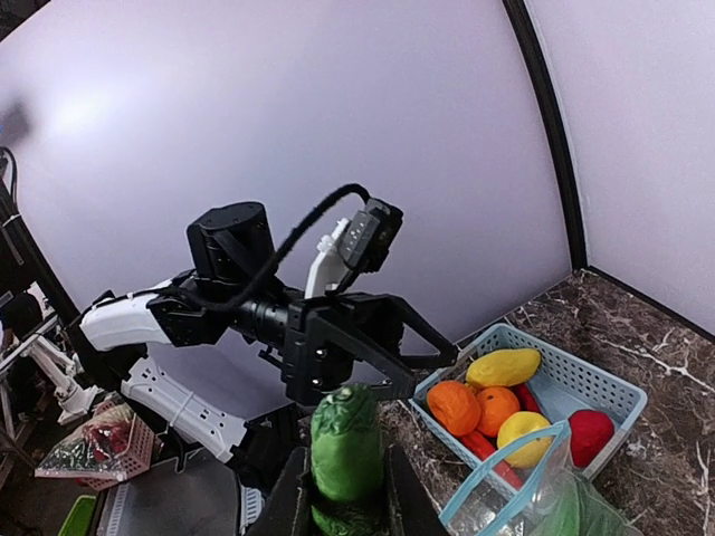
estimated depth of pixel 253,516 - 541 mm.
point-to-point distance pixel 602,179–pixel 388,217 - 594 mm.
pixel 198,24 camera range - 491 mm.
pixel 602,179 distance to camera - 616 mm.
distance camera to pixel 242,346 - 714 mm.
